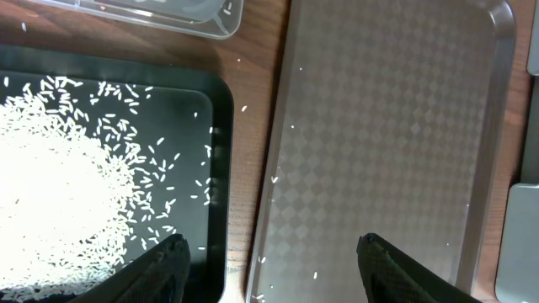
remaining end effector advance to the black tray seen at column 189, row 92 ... 6.1 inches.
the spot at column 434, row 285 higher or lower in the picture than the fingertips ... Lower.
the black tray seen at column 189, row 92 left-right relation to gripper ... Left.
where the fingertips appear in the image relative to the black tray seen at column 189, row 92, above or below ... Below.
